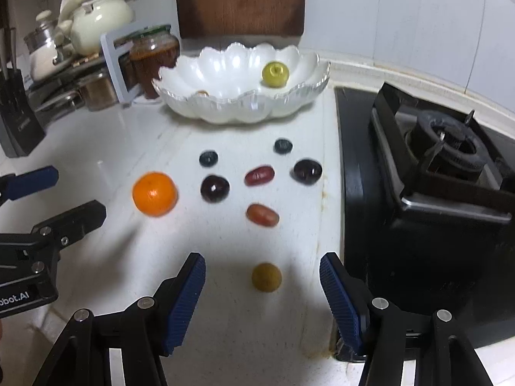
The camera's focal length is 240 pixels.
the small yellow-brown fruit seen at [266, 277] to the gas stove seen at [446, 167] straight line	231 millimetres
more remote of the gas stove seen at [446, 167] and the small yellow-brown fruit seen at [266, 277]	The gas stove
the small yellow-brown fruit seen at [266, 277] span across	22 millimetres
